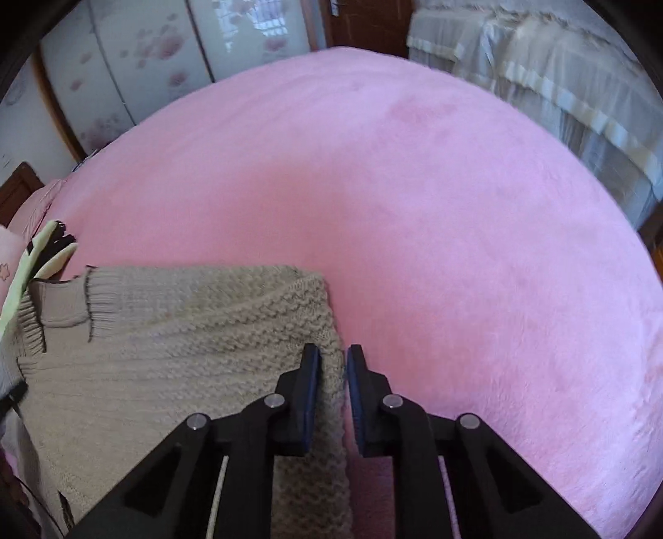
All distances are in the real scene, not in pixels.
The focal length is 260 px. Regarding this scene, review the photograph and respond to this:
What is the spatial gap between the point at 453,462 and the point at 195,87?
2.10 m

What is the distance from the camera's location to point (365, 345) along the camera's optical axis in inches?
4.37

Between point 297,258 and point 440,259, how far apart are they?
0.08 metres

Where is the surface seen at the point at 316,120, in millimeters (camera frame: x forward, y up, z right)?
(268, 180, -18)

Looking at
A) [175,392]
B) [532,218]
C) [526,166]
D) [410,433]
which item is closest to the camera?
[410,433]

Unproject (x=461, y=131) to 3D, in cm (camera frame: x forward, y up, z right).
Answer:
(21.5, 15.0, 13.8)

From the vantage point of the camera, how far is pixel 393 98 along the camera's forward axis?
0.946 feet

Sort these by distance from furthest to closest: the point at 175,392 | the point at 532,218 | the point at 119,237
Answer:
the point at 119,237, the point at 532,218, the point at 175,392

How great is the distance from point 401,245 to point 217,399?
130mm

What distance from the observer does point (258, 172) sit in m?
0.21

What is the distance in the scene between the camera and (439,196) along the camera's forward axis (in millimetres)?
161

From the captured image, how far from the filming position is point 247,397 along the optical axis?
0.10m

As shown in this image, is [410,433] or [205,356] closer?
[410,433]

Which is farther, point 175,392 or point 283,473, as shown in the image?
point 175,392

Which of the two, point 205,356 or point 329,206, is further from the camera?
point 329,206

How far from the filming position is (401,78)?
359 mm

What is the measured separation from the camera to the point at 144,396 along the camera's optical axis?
0.11 meters

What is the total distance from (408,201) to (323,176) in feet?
0.24

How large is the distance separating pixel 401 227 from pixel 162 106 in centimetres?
210.5

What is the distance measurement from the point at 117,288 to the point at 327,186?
195mm

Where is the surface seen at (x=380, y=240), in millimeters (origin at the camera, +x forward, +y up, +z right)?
(145, 17, 28)

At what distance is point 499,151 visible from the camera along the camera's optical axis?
18.9 cm

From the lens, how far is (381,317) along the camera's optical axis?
0.387ft
